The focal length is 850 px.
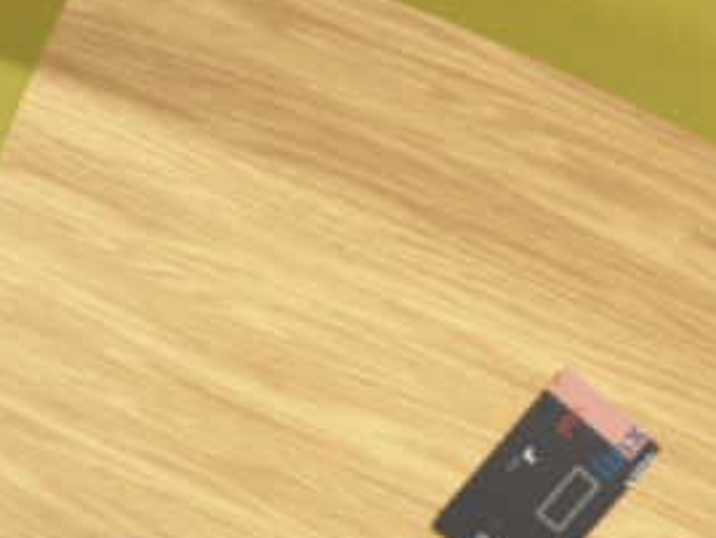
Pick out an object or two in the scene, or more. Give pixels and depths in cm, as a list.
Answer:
- card [546, 486]: 32.8 cm

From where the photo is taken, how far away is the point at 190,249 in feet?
1.13

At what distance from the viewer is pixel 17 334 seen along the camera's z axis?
0.35 meters

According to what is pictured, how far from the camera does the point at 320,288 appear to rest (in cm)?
33.9

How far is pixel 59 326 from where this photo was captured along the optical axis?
1.146 feet

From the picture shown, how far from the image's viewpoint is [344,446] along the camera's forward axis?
0.34m

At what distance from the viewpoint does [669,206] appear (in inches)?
12.84
